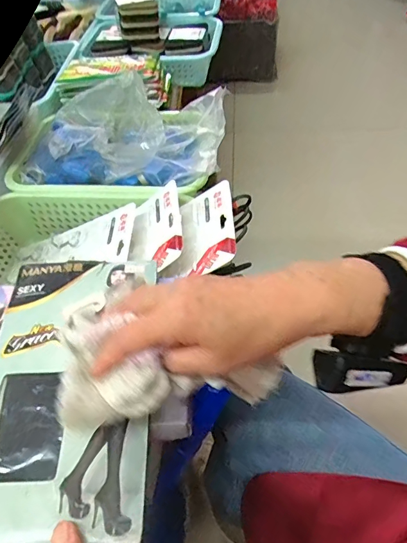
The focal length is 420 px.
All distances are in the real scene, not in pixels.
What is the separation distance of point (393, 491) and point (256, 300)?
0.913 ft

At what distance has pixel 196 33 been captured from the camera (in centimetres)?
101.3

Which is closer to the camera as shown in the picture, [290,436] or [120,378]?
[120,378]

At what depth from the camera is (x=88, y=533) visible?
0.285 metres

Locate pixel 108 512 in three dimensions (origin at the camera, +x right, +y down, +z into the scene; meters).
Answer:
(-0.066, 0.168, 0.294)

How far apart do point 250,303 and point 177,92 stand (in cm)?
85.7

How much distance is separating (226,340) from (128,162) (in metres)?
0.434

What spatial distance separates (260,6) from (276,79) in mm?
337

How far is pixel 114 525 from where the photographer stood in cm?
28.8

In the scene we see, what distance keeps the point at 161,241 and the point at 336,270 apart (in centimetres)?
27.4

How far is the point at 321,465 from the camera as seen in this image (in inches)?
17.01

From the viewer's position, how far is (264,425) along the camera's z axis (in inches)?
18.25

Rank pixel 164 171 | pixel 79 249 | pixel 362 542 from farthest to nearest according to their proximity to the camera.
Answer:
1. pixel 164 171
2. pixel 79 249
3. pixel 362 542

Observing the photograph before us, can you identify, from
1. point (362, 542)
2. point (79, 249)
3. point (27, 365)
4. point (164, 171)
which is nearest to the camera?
point (27, 365)

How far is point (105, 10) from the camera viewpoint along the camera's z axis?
1.146m

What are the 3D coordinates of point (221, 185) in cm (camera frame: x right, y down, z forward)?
(2.4, -11.4, 55.8)

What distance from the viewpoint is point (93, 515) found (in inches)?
11.54

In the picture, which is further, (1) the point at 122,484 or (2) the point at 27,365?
(2) the point at 27,365

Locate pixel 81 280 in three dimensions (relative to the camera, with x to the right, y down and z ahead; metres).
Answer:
(-0.122, 0.009, 0.422)

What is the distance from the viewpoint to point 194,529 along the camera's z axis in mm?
782

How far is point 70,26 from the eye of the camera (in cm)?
108.2

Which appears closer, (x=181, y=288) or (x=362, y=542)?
(x=181, y=288)

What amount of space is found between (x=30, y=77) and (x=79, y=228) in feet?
1.632
